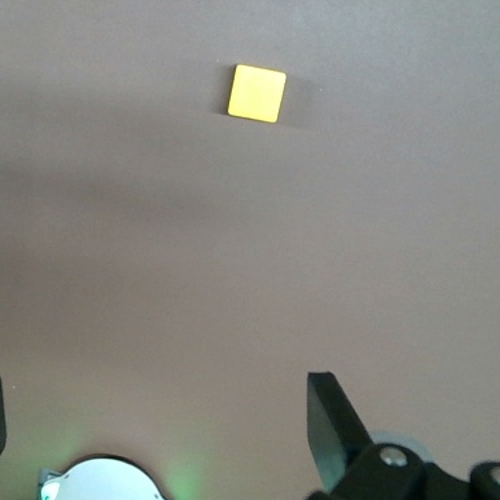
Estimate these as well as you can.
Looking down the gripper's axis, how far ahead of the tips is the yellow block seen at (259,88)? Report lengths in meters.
0.372 meters
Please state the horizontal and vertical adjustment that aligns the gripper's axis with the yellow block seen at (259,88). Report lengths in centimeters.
right: 8.4 centimeters and up: 12.4 centimeters
